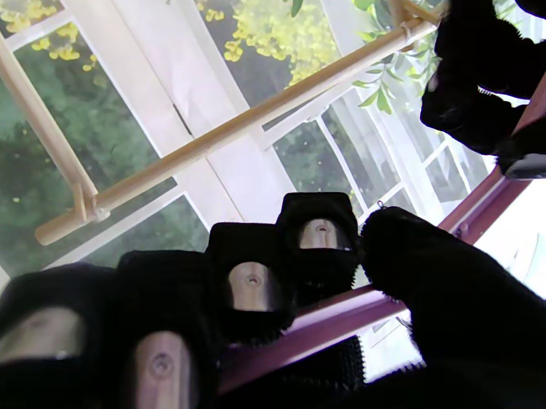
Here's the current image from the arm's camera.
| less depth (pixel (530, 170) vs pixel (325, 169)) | Pixel (530, 170). |
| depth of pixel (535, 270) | 76.2cm. |
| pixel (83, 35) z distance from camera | 34.1cm. |
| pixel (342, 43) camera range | 49.5cm. |
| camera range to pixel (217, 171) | 43.3cm. |
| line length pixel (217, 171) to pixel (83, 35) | 21.8cm. |
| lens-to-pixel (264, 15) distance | 43.4cm. |
